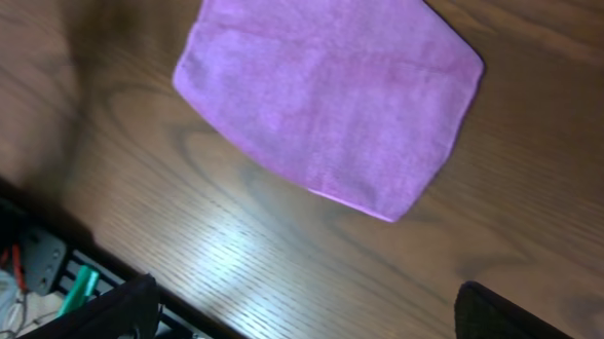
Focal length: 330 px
- the purple cloth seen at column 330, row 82 lateral side relative to the gripper: right
- the purple cloth distance to camera: 336mm
- vertical gripper jog to the purple cloth in wrist frame: up: 24mm
